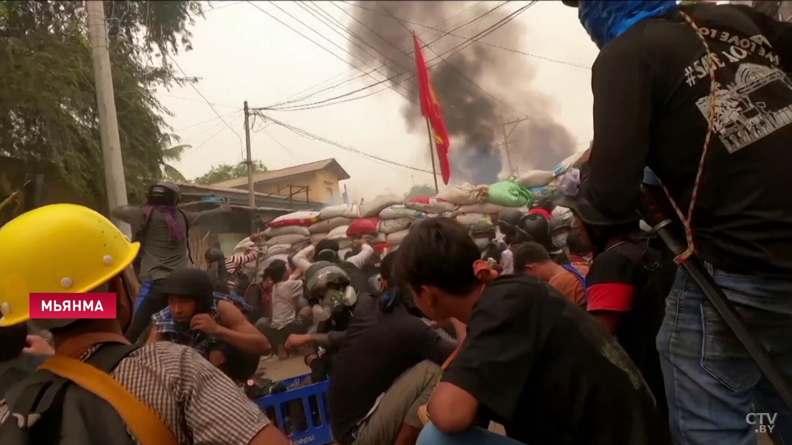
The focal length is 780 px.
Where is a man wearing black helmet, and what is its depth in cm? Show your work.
Location: (624, 286)
Edge pixels: (580, 196), (665, 417)
Size in the image = √((665 - 580)² + (417 - 196)²) = 237 px
Actual size ≈ 80.9 cm
Depth = focal length · actual size / size in the image = 780 · 80.9 / 237 = 266.3 cm
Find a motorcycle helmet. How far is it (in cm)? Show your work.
Location: (190, 285)
Edge pixels: (166, 278), (214, 292)
Size in the image = √((214 - 166)² + (292 - 278)²) = 50 px
Actual size ≈ 23.0 cm
Depth = focal length · actual size / size in the image = 780 · 23.0 / 50 = 358.8 cm
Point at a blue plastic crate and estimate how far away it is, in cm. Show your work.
Location: (300, 412)
Edge pixels: (277, 393), (332, 438)
Size in the image = √((332 - 277)² + (438 - 393)²) = 71 px
Actual size ≈ 36.7 cm
Depth = focal length · actual size / size in the image = 780 · 36.7 / 71 = 403.2 cm
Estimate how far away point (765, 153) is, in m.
2.167
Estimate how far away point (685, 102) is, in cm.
221.5
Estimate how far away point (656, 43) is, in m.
2.224
